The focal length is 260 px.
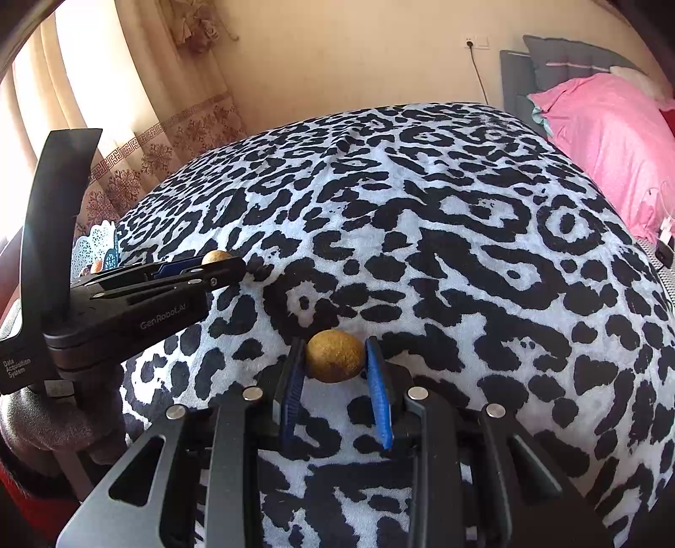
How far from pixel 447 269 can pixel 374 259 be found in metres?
0.05

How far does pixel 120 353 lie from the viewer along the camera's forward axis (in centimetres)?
7.2

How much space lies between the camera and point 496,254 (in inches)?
5.96

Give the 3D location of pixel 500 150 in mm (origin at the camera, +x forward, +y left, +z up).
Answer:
(225, -189, 146)

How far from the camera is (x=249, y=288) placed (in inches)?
7.58

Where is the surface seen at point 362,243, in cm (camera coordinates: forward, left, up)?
(18.9, -2.0, 2.6)

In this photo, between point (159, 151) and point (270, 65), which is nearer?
point (159, 151)

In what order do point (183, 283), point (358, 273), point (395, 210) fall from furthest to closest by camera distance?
point (395, 210) → point (358, 273) → point (183, 283)

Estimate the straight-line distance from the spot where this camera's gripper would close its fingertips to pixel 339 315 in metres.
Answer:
0.03

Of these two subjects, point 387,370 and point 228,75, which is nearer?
point 387,370

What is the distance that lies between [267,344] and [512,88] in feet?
5.80

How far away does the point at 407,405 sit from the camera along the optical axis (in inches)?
2.99

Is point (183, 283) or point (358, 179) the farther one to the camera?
point (358, 179)

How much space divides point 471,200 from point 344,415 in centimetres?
18.8

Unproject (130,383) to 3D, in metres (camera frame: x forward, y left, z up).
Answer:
(0.158, 0.177, -0.091)

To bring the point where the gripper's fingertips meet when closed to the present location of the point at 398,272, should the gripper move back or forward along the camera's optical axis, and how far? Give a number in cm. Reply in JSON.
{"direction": "forward", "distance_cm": 3.4}

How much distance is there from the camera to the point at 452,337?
0.418 ft

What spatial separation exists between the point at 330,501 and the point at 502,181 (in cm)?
27.4

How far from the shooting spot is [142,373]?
0.16 m

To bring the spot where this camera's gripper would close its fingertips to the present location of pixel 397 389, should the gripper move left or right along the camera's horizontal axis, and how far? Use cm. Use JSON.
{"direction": "right", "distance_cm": 2.0}

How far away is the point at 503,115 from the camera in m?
0.30

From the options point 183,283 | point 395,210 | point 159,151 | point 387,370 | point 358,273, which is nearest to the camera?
point 387,370

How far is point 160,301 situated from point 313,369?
73 millimetres

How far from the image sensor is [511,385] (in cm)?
10.1

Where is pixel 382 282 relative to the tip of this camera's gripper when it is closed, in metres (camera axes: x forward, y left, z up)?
(0.034, -0.028, 0.034)

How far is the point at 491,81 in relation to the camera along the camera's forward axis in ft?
3.28

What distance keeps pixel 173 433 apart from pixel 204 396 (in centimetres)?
10.1
